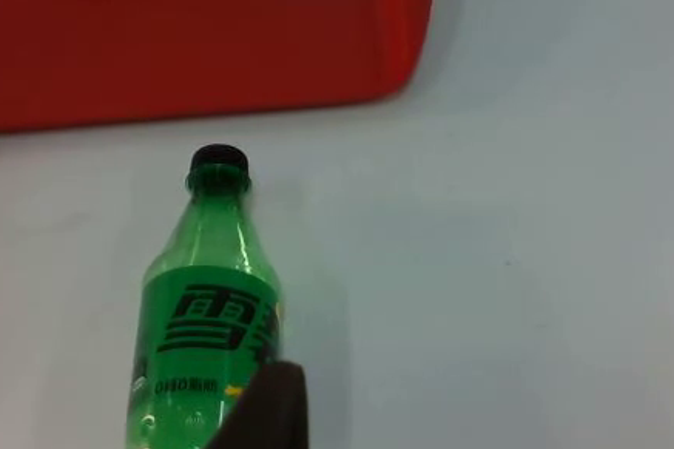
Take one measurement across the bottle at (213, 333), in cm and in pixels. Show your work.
True size ≈ 5.7 cm
Endpoints: (140, 324), (277, 341)
Size in the image = √((277 − 140)² + (341 − 324)²) = 138 px
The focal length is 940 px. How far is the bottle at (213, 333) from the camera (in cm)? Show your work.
Distance from the camera = focal length × true size / size in the image = 940 × 5.7 / 138 = 38.8 cm
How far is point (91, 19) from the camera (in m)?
0.581
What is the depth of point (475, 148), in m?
0.504
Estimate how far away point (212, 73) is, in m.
0.546
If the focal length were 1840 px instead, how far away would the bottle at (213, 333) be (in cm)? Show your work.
Distance from the camera = focal length × true size / size in the image = 1840 × 5.7 / 138 = 76.0 cm
